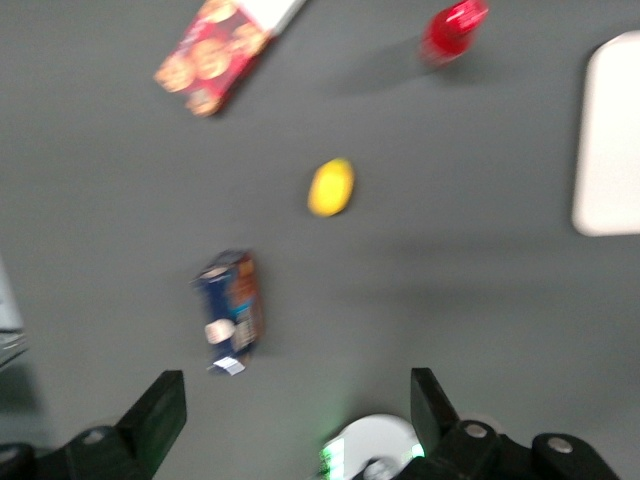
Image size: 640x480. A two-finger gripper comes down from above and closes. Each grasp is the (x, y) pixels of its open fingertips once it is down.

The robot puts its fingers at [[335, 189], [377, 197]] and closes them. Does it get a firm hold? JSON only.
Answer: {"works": false, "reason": "finger_hits_object"}

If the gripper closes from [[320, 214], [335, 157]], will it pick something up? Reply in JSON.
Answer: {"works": true}

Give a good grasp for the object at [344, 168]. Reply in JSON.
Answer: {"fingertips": [[310, 183], [353, 193]]}

